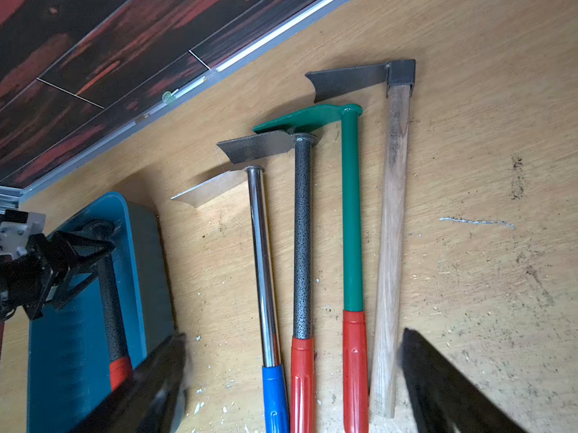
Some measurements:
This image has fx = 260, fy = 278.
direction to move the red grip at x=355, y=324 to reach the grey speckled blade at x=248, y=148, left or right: left
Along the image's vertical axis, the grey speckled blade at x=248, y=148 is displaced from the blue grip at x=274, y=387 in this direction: up.
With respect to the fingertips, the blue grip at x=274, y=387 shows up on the left side of the frame.
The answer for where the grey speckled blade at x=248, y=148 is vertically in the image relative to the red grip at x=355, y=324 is up.
